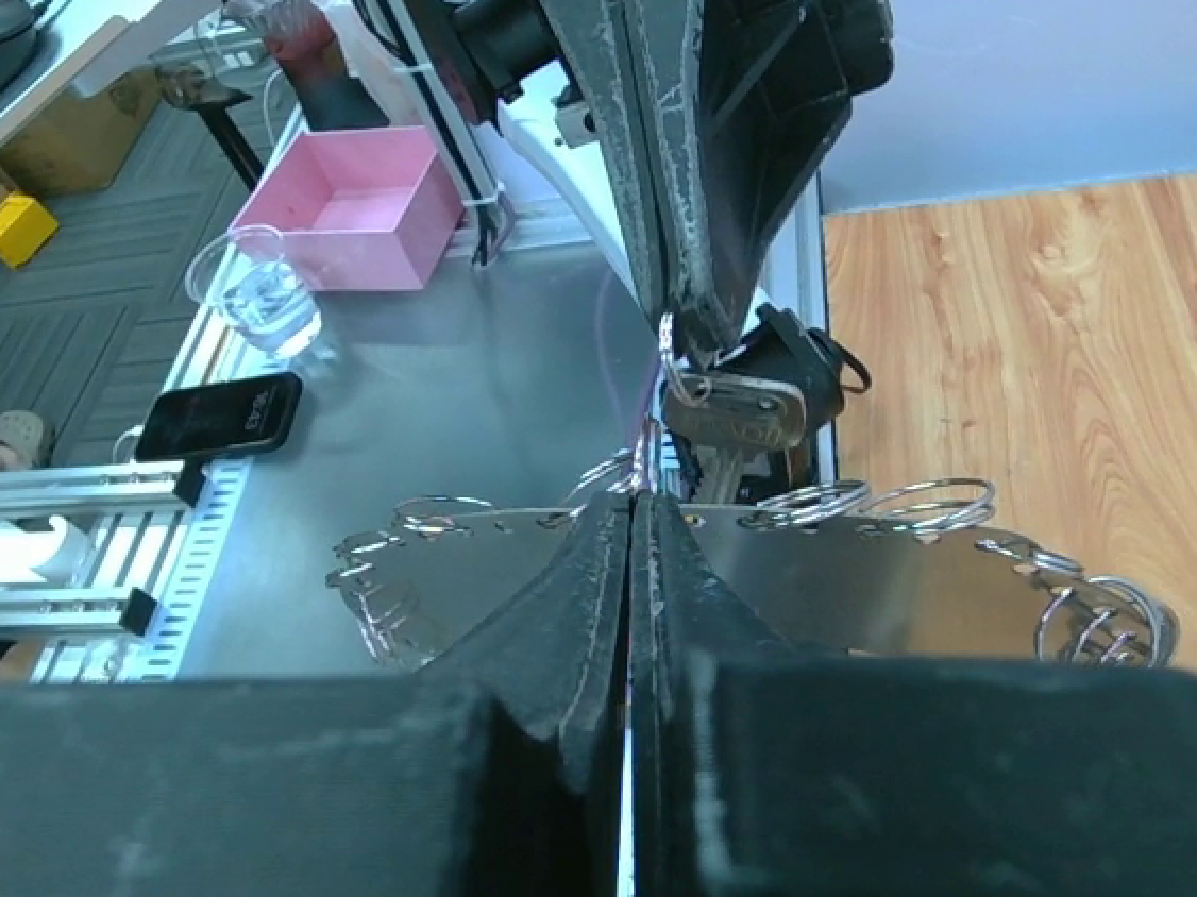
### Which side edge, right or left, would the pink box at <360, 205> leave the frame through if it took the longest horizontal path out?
right

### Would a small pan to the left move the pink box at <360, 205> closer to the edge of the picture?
no

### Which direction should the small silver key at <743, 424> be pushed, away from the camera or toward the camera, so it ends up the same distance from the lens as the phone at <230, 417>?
away from the camera

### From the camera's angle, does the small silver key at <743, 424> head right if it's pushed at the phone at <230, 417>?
no

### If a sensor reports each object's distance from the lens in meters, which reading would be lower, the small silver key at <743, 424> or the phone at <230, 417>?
the small silver key

